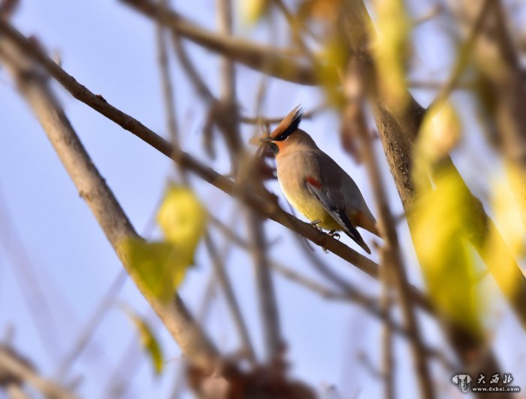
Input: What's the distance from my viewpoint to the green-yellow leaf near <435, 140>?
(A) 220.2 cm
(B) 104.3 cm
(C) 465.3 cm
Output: (B) 104.3 cm
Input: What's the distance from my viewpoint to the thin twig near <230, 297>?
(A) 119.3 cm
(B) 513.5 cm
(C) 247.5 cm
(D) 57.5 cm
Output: (A) 119.3 cm
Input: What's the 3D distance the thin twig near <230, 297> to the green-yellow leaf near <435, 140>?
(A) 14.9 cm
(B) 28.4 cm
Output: (B) 28.4 cm
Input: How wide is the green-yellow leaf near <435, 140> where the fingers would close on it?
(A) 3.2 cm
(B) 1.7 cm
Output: (A) 3.2 cm
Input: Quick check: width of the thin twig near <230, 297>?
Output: 1.0 cm
